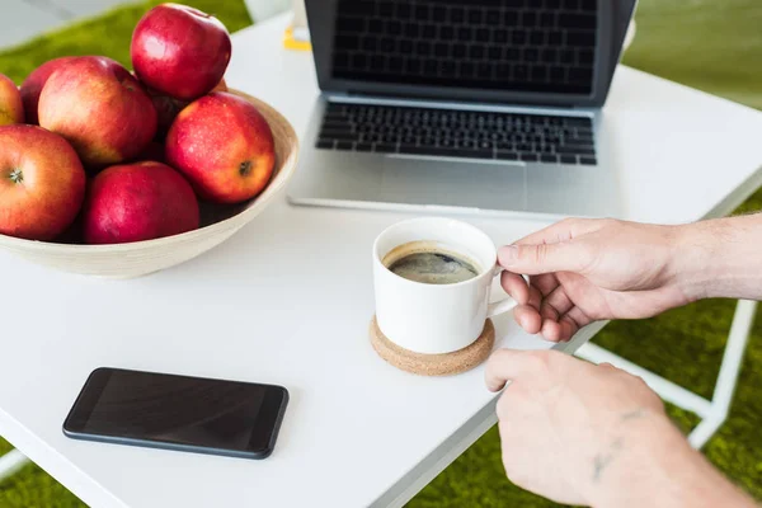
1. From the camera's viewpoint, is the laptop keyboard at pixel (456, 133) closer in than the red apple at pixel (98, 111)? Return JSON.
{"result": false}
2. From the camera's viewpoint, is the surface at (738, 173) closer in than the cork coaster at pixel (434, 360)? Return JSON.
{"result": false}
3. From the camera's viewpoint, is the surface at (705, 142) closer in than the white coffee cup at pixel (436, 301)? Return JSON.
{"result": false}
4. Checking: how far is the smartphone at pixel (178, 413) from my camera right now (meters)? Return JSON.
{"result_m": 0.814}
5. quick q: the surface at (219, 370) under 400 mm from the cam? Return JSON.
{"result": false}
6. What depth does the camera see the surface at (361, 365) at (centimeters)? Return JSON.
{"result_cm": 86.7}
